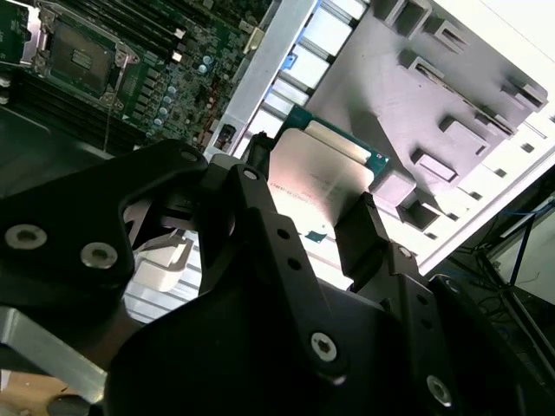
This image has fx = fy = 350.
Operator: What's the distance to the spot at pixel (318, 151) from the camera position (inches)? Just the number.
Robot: 6.0
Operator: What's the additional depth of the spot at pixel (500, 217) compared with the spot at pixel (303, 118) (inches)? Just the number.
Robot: 49.1
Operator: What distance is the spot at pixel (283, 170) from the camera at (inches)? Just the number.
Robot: 6.0
